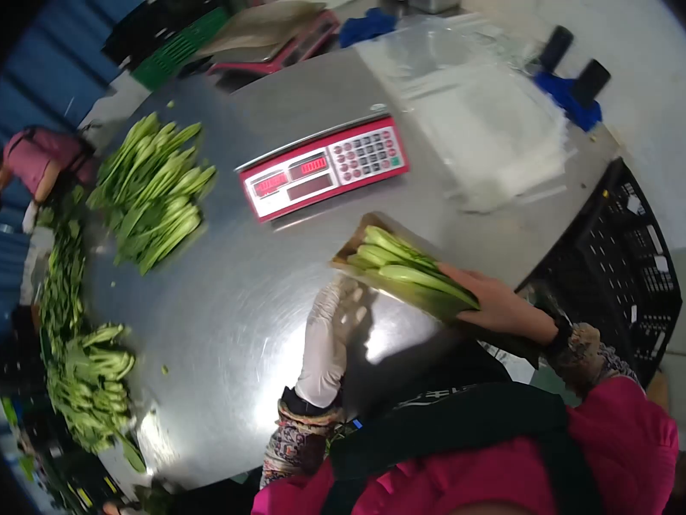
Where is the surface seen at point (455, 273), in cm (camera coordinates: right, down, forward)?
(15.5, 2.2, 33.9)

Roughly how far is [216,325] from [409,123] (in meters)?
0.59

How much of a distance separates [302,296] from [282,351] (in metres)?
0.12

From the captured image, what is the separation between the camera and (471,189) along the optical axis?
442mm

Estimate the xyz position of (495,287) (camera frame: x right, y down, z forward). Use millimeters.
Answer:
(200, 40, 303)

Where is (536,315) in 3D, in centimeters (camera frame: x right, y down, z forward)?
(24.9, 7.4, 26.6)

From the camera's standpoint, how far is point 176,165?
51.6 centimetres

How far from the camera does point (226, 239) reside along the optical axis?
55.8 centimetres

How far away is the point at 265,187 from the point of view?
0.46 metres

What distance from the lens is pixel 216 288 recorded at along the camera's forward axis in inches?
20.86

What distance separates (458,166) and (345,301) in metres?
0.33

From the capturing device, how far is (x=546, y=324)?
25.4cm

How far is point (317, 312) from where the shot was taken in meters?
0.32

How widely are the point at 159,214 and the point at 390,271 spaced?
21.00 inches

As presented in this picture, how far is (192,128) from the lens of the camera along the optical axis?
22.41 inches

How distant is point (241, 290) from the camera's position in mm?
520
